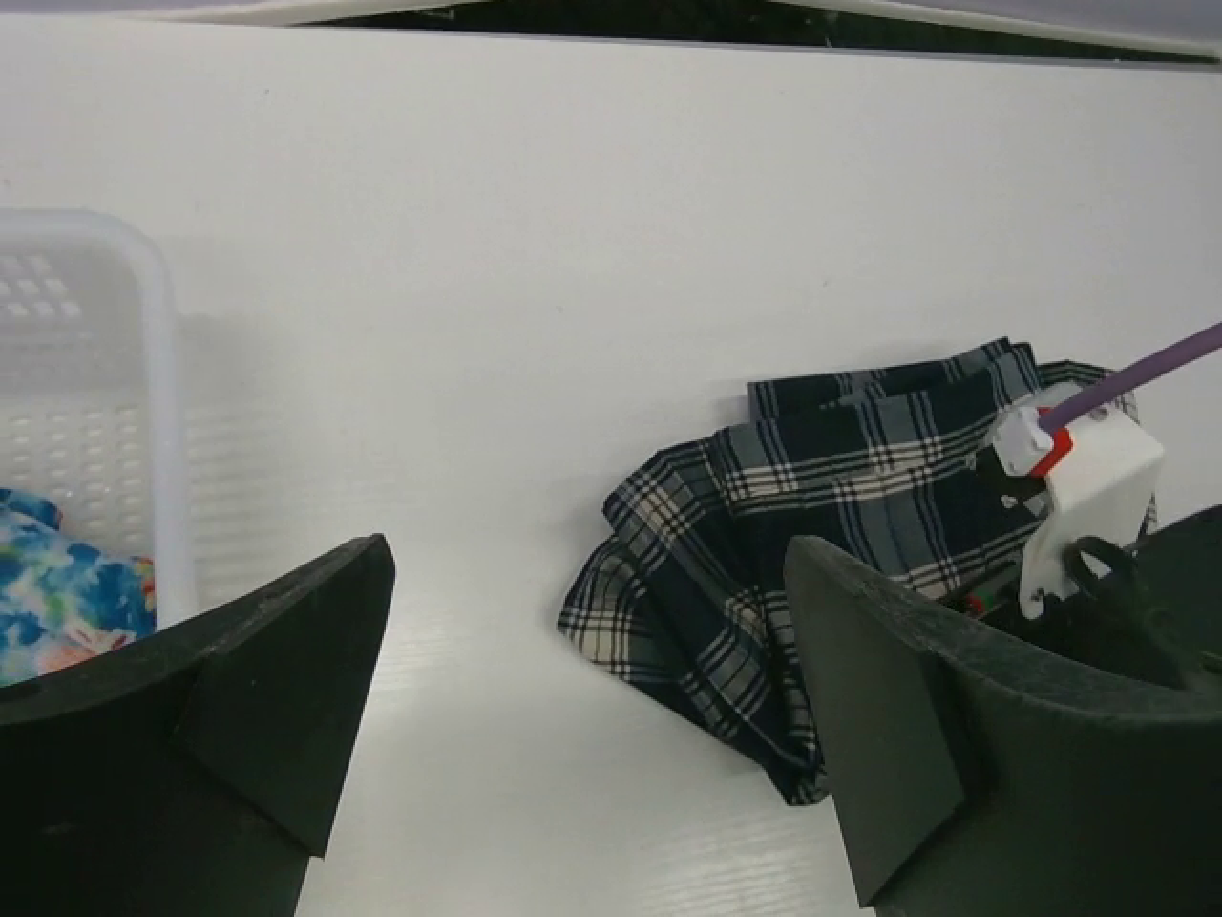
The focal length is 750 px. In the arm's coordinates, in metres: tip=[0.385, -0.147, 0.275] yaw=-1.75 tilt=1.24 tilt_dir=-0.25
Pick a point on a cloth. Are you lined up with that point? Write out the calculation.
Cloth: pixel (79, 602)
Spot straight below the gripper: (504, 666)
Error right in the picture ≈ -0.179 m
Error up in the picture ≈ 0.017 m
Picture right, in the arm's axes = (cos(yaw), sin(yaw)) = (cos(-1.75), sin(-1.75)) = (-0.178, -0.984)
Picture up, in the arm's axes = (-sin(yaw), cos(yaw)) = (0.984, -0.178)
Move = error right * picture right + error up * picture up = -0.179 * (-0.178, -0.984) + 0.017 * (0.984, -0.178) = (0.049, 0.173) m
Target = tip + move = (0.385, -0.147) + (0.049, 0.173) = (0.434, 0.026) m
Distance to move = sqrt(0.049^2 + 0.173^2) = 0.180 m
Lined up (within 0.02 m)? 0.180 >= 0.02, so no
